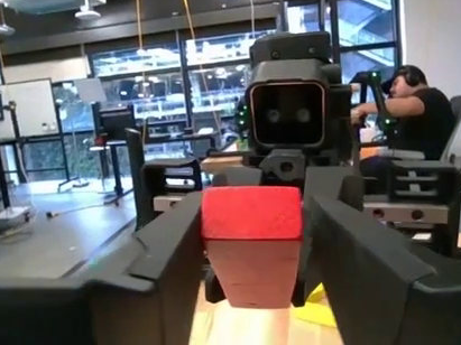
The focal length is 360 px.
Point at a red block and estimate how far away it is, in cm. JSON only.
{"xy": [251, 215], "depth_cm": 9.0}
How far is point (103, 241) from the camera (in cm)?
338.5
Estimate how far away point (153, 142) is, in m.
4.398
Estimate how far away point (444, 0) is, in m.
3.671
